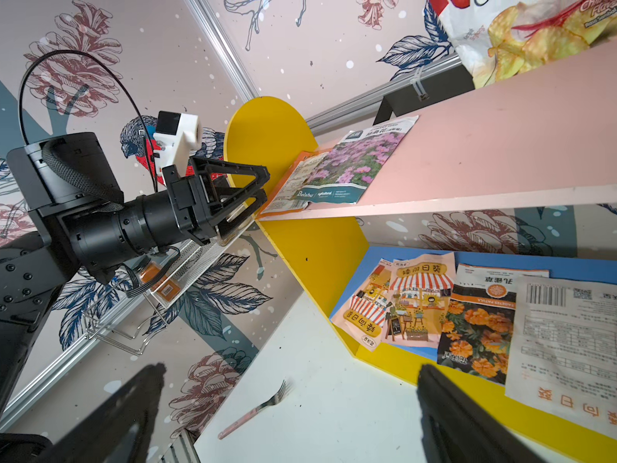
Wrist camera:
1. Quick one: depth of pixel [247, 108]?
Approximately 40.6 cm
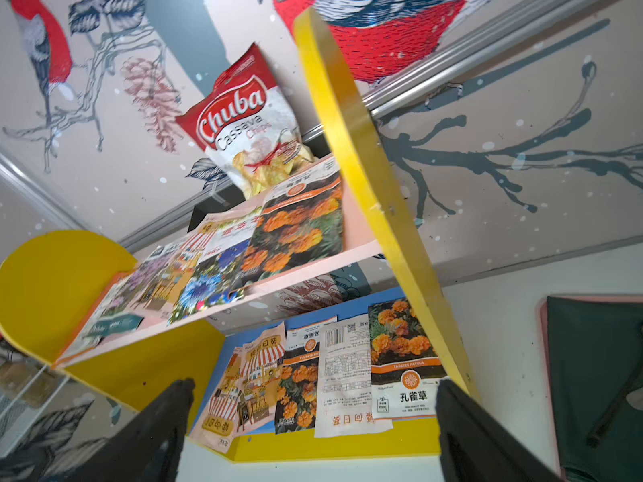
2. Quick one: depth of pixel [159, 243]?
Approximately 74.3 cm
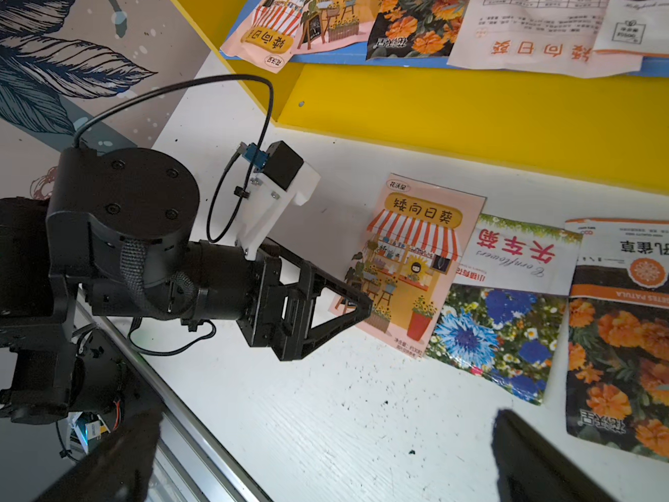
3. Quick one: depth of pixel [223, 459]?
Approximately 39.1 cm
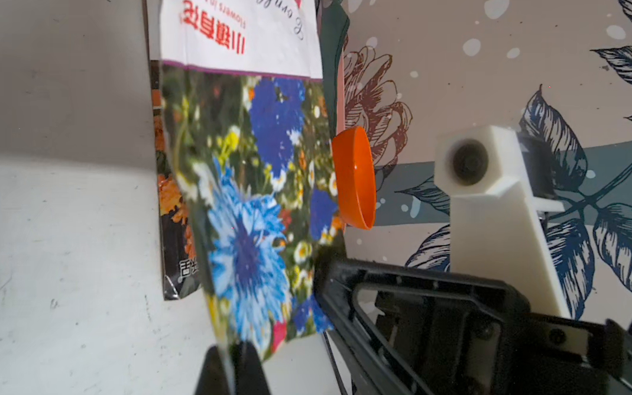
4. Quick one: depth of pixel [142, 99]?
Approximately 20.4 cm
